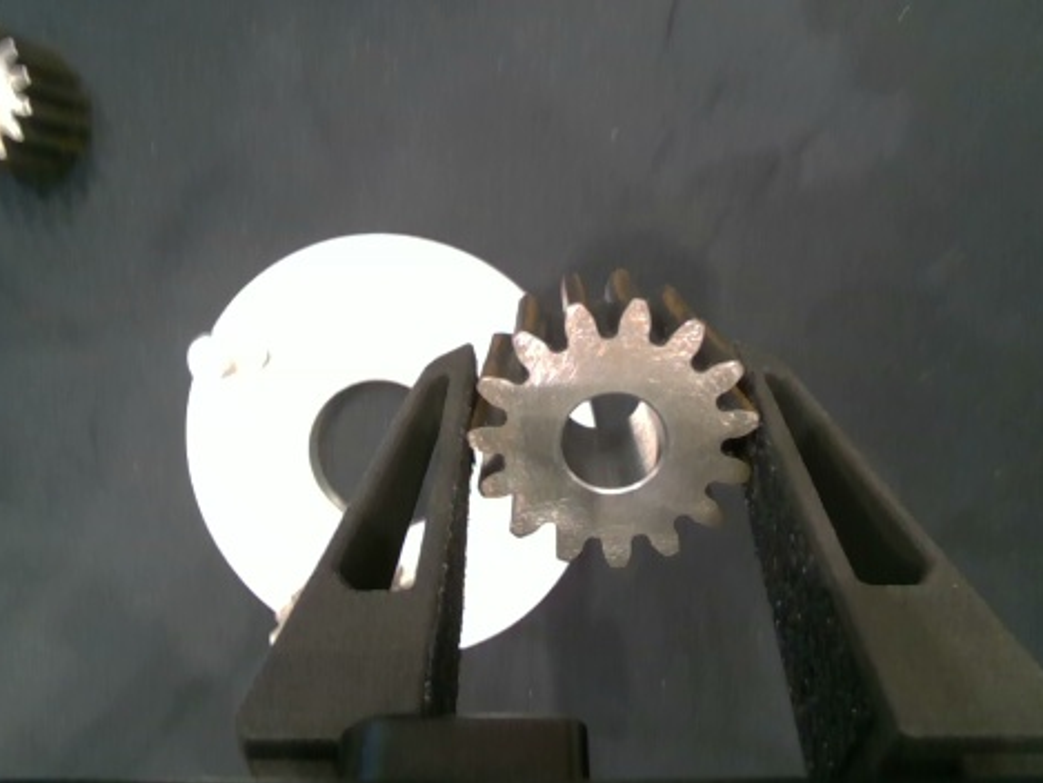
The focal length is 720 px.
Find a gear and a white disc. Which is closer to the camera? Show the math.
Gear: pixel (683, 410), depth ≈ 10.3 cm
White disc: pixel (372, 301), depth ≈ 22.9 cm
Comparison: 10.3 < 22.9
Answer: gear
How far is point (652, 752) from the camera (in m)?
0.244
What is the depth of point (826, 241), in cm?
21.2
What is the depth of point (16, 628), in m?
0.276
